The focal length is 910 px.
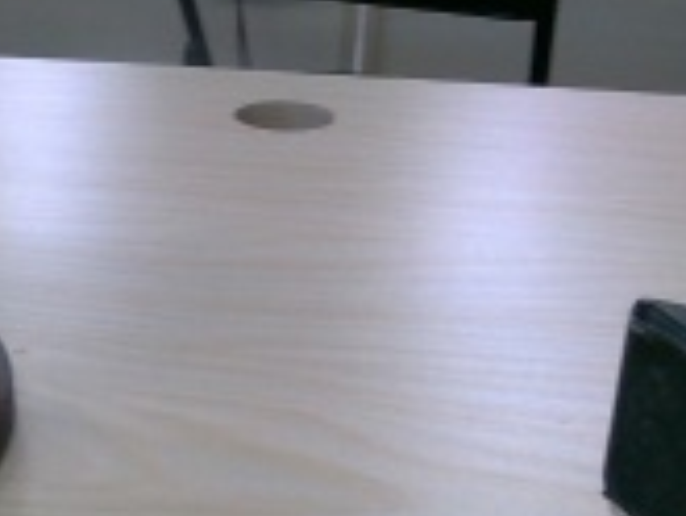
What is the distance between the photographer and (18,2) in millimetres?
1559

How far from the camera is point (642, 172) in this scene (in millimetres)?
408

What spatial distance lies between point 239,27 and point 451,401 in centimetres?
138.8

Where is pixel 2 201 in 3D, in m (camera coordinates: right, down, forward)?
(-0.130, -0.022, 0.331)

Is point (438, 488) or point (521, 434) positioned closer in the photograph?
point (438, 488)

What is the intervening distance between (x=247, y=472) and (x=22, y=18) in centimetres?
155.2

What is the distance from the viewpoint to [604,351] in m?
0.270

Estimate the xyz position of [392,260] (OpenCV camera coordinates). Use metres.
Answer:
(0.015, 0.001, 0.312)

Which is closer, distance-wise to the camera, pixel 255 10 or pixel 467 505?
pixel 467 505

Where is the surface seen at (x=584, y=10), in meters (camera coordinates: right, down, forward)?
(0.366, -0.386, 1.516)

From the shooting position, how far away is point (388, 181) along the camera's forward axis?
1.243ft

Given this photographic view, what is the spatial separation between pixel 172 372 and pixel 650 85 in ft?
4.758

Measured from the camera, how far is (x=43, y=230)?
12.24 inches

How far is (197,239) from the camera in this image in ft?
1.029

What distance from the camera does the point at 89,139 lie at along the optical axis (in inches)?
15.83

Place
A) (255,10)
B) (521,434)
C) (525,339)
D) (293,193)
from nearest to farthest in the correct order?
(521,434) < (525,339) < (293,193) < (255,10)

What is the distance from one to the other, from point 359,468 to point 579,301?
0.114 m

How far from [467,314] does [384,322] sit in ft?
0.088

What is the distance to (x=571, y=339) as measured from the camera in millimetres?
274

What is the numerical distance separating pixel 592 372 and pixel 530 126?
8.63 inches

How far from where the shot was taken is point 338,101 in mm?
478

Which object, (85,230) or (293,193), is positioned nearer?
(85,230)

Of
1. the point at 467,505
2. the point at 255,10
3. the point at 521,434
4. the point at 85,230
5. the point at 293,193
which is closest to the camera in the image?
the point at 467,505
